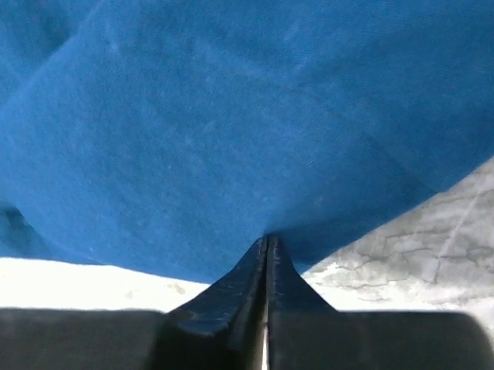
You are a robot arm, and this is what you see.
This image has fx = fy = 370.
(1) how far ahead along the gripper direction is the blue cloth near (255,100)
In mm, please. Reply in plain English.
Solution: That'd be 20 millimetres.
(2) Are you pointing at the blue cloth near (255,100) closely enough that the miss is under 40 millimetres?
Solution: no
